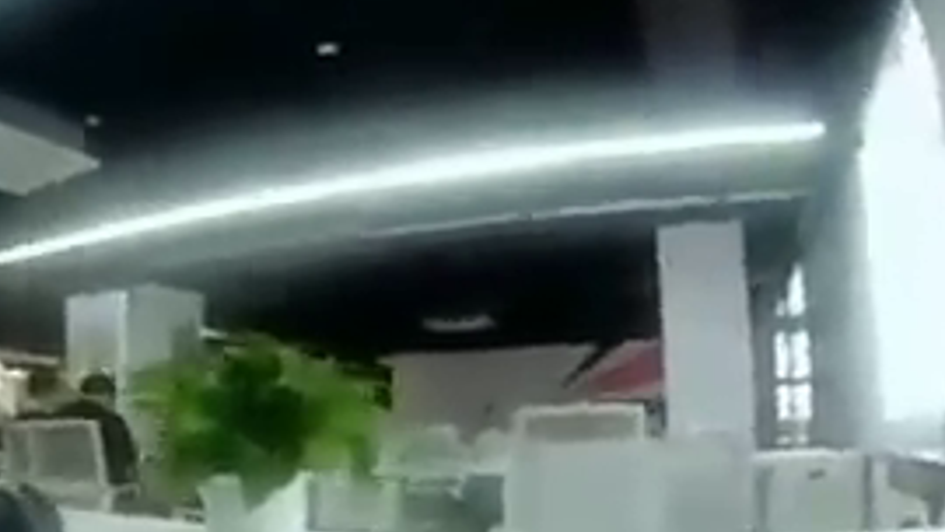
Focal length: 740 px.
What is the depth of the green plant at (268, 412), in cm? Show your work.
True span ≈ 28.4 cm
Edge pixels: (160, 442), (369, 385)
Apparent span = √((369 - 160)² + (442 - 385)²) = 217 px
Distance from the camera = focal length · true span / apparent span = 740 · 28.4 / 217 = 96.8 cm
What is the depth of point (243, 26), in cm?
286.6
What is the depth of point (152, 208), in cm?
447.6
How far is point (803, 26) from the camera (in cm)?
297.6
